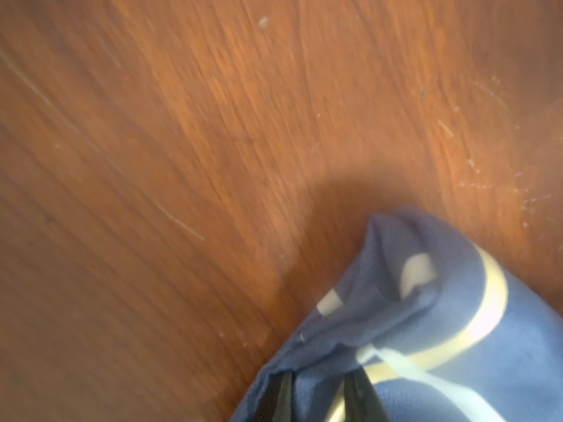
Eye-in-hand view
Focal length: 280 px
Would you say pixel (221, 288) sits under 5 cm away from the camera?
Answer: no
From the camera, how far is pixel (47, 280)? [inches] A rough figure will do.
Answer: 3 in
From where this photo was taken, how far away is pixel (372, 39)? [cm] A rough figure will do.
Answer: 8 cm
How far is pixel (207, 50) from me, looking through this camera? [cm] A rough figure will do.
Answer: 8 cm
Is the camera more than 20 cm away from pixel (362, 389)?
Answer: no
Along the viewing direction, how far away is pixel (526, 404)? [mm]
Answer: 78 mm
